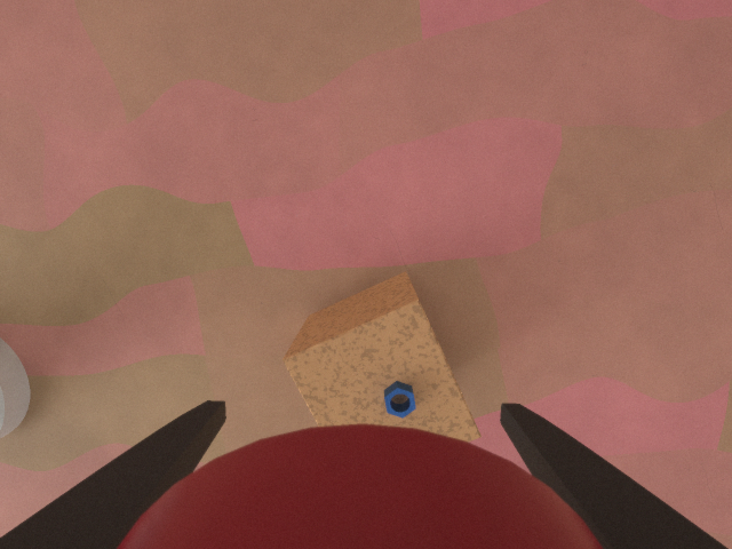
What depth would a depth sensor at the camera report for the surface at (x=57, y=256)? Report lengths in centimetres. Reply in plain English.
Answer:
It's about 22.5 cm away.
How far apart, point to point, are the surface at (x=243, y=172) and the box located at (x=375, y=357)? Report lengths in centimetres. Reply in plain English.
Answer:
Roughly 13.4 cm.
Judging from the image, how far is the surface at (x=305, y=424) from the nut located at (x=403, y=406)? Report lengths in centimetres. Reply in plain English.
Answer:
Around 10.8 cm, point to point.
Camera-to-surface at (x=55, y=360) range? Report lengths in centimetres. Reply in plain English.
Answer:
Roughly 23.9 cm.
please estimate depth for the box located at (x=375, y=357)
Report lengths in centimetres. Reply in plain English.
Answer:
16.1 cm, roughly.
